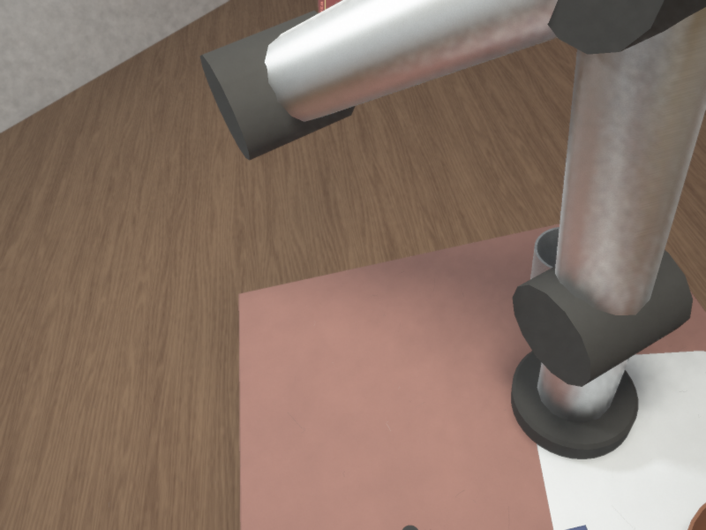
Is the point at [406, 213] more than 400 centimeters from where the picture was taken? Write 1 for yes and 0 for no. 0
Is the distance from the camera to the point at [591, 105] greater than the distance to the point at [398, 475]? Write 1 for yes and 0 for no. 0
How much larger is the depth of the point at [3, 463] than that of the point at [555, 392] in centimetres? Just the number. 114.4
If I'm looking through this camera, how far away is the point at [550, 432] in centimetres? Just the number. 59.6
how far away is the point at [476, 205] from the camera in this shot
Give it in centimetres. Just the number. 212.0
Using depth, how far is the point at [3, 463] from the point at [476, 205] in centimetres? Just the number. 182.0
